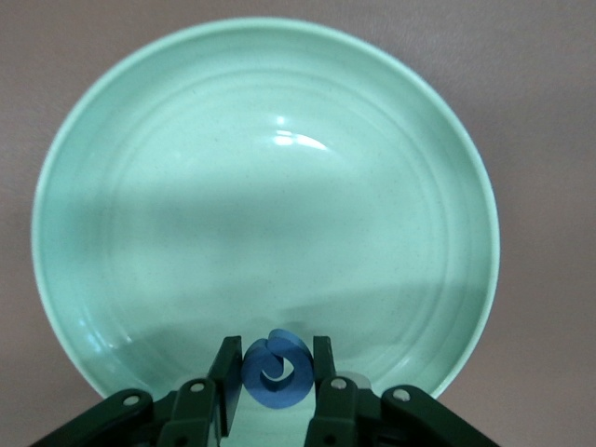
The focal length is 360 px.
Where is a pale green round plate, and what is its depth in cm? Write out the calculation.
Location: (259, 176)
Edges: (33, 210), (494, 205)
Apparent size = sqrt((494 - 33)**2 + (210 - 205)**2) = 461 px
Physical size ~ 18.9 cm
Distance from the camera = focal length * physical size / apparent size = 360 * 18.9 / 461 = 14.8 cm
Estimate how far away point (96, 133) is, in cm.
15.0
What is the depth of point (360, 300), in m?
0.175
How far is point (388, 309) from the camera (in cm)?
17.4
